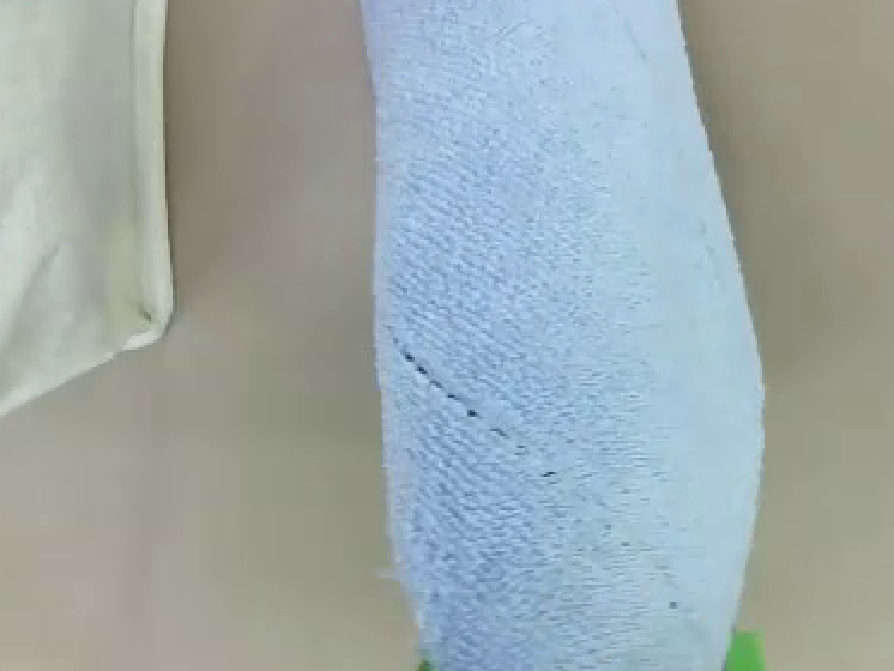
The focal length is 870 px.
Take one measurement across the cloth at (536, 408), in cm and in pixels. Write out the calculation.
Real span: about 5.7 cm
Opposite edges: (384, 421), (759, 391)
Apparent span = sqrt((759 - 384)^2 + (421 - 391)^2) = 376 px
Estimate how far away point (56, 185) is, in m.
0.174
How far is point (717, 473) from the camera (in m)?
0.125
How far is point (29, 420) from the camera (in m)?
0.277
